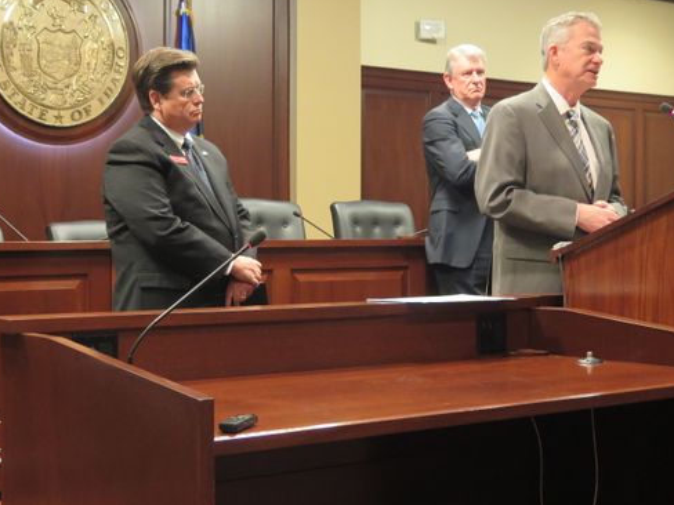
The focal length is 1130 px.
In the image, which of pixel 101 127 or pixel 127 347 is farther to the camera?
pixel 101 127

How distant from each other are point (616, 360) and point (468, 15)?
17.7 feet

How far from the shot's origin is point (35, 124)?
5.76 m

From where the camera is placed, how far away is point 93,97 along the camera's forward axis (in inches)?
232

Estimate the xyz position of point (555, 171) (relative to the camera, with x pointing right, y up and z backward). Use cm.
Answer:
(55, 20, -287)

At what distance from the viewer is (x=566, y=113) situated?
296 centimetres

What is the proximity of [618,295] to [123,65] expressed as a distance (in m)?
4.06

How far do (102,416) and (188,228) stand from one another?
1.26 m

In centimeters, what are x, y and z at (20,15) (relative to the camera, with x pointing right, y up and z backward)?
(-158, 118, -563)

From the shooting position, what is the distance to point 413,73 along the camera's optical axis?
23.7 feet

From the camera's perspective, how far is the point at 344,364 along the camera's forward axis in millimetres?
2243

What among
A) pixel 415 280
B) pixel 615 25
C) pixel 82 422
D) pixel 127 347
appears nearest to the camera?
pixel 82 422

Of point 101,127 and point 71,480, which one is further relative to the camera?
point 101,127

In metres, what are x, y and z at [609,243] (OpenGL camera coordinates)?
(0.60, 0.02, -2.50)

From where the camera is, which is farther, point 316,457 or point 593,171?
point 593,171

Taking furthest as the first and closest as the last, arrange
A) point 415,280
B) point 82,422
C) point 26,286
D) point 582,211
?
point 415,280 > point 26,286 > point 582,211 > point 82,422

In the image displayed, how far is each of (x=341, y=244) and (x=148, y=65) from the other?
1.81 m

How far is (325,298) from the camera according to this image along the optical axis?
460 centimetres

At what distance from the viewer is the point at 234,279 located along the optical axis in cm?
290

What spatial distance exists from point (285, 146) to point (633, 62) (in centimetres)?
324

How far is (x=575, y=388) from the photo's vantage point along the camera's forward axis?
1.97m

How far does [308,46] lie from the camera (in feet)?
21.5

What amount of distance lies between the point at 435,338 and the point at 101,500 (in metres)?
0.93
